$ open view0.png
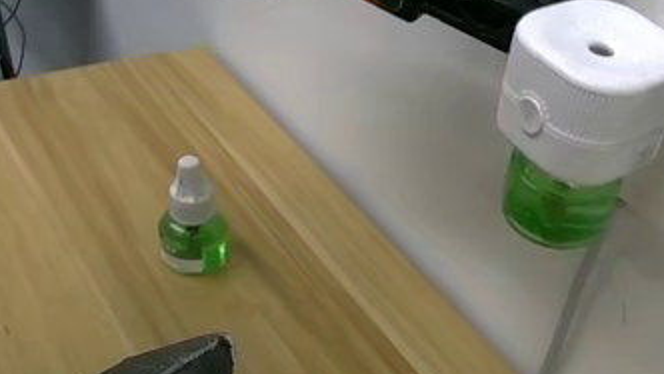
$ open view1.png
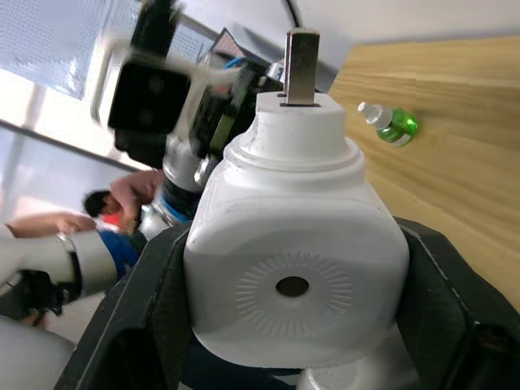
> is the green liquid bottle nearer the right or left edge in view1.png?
right
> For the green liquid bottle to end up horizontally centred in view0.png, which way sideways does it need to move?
right
